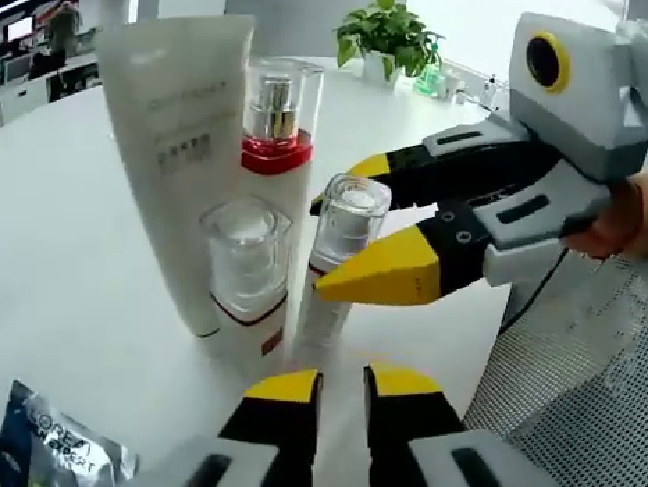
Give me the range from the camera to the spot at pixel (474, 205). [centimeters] 11.0
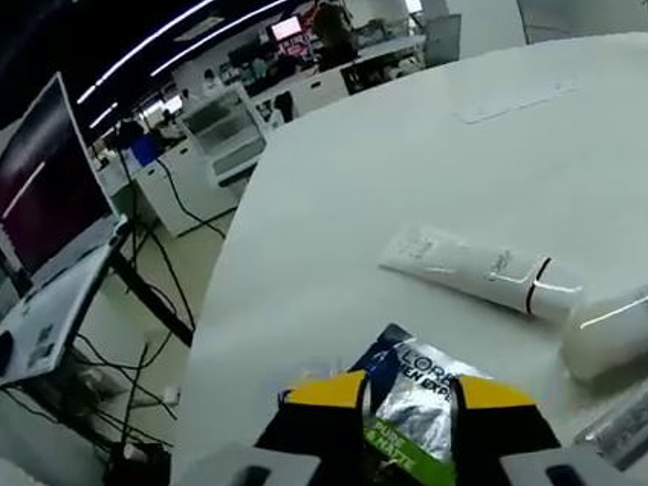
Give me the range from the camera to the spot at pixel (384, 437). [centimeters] 17.7
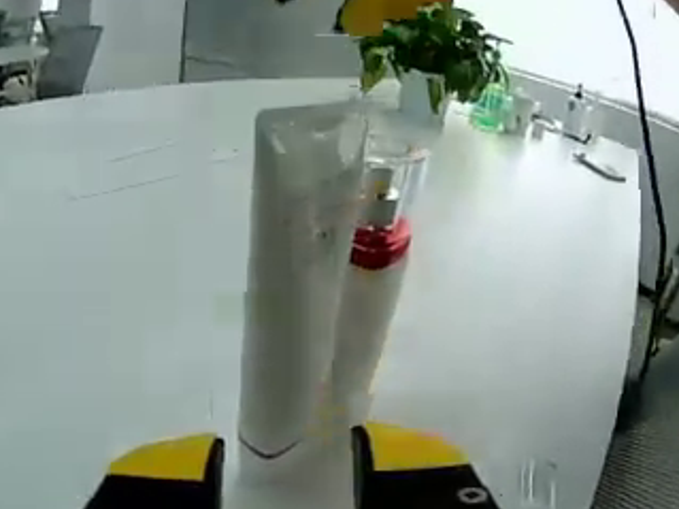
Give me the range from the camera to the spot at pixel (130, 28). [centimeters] 247.4
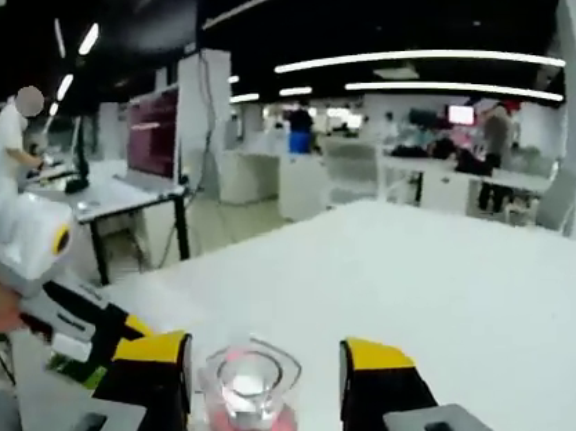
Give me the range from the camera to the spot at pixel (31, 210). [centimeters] 15.4
